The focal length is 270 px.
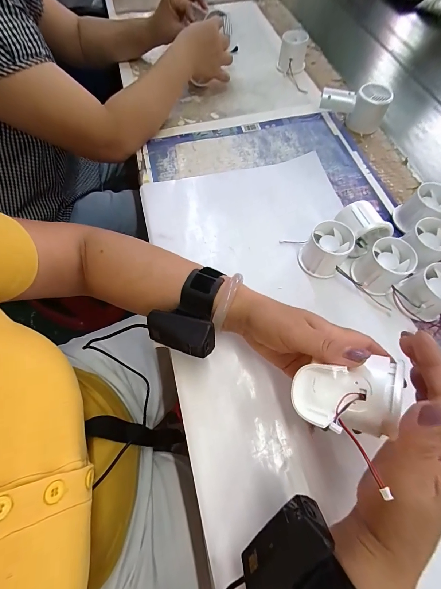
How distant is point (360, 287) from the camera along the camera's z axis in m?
0.348

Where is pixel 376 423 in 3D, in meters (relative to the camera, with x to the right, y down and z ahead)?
(0.110, 0.091, 0.192)

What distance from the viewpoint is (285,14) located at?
673 mm

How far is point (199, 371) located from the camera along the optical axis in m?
0.304

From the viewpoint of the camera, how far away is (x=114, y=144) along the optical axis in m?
0.419

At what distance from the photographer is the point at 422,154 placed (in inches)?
19.40

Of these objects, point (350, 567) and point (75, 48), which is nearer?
point (350, 567)

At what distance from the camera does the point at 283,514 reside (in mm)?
191

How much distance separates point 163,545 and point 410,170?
2.184 feet

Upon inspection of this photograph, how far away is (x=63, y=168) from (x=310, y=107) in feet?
1.646

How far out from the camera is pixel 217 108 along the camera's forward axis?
504 millimetres

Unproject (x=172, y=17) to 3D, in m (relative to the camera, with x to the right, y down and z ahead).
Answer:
(-0.090, -0.514, 0.505)

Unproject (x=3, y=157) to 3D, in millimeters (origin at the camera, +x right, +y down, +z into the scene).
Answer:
(-356, -224, 445)

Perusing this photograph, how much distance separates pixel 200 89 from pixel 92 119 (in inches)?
10.22

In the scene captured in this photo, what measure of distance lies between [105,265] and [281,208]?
10.57 inches

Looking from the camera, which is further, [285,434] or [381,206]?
[381,206]

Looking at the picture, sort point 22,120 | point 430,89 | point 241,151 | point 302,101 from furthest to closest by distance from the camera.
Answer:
point 430,89 → point 302,101 → point 241,151 → point 22,120

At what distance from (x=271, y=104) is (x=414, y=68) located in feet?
2.937

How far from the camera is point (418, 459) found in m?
0.152

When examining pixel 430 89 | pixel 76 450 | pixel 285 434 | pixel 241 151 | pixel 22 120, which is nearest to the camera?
pixel 76 450

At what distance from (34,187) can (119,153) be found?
0.678ft

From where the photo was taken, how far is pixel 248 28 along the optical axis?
631 millimetres

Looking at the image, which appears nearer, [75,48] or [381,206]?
[381,206]
